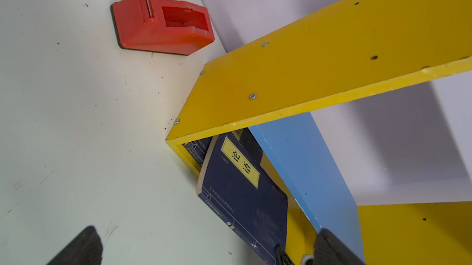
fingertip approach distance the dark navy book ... 21.3cm
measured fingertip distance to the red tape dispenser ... 30.5cm
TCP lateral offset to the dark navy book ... 5.5cm to the right
